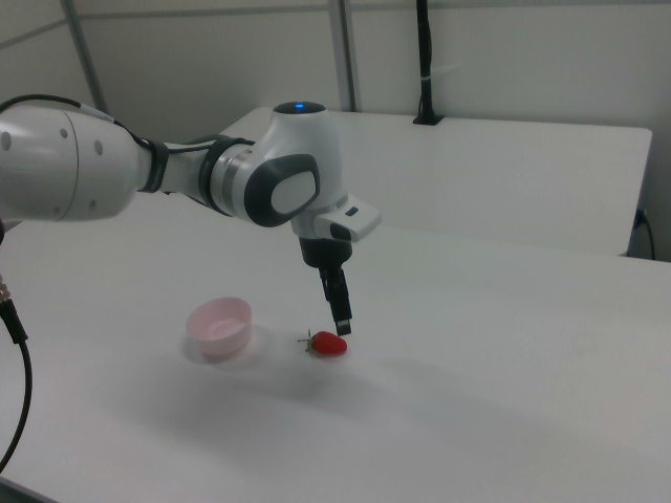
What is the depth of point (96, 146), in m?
0.606
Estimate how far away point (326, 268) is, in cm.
91.2
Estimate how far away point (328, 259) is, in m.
0.904
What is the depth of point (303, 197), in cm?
80.1
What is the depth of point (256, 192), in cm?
76.4
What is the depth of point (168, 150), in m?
0.794
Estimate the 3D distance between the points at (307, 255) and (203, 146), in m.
0.210
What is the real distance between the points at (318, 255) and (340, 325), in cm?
11.6
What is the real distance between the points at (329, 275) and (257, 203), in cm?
19.4
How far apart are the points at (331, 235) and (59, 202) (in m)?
0.370
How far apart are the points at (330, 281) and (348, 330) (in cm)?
8.3
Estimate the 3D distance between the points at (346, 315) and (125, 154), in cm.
40.9
